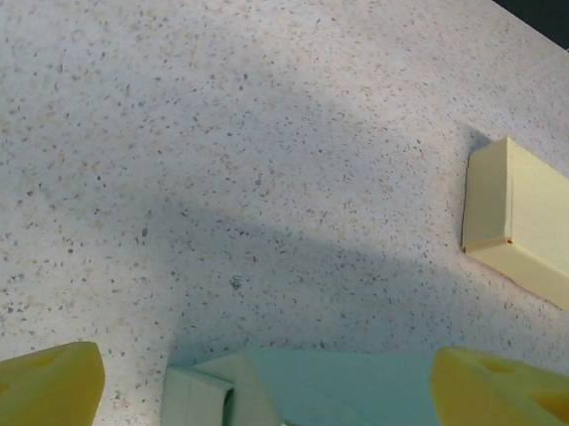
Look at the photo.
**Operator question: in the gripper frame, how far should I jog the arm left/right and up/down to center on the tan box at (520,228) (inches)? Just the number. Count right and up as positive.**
8.0, -2.8

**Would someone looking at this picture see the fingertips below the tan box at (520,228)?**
yes

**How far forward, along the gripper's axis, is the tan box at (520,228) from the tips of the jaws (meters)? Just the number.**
0.209

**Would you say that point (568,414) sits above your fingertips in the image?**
no

